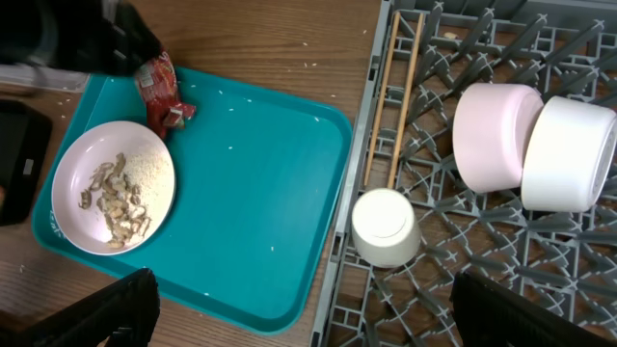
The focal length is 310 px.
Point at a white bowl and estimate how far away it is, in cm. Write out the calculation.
Location: (119, 136)
Opposite edges: (65, 236), (161, 140)
Apparent size = √((161 - 65)² + (236 - 140)²) = 136 px
Physical size ≈ 18.6 cm
Distance = focal length × physical size / apparent size = 310 × 18.6 / 136 = 42.4 cm
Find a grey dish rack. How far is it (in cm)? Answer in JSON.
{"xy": [545, 252], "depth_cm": 35.9}
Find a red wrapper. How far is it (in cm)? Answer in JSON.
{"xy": [168, 112], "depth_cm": 42.9}
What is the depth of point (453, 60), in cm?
41.2
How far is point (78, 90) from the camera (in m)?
0.484
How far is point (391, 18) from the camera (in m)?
0.417
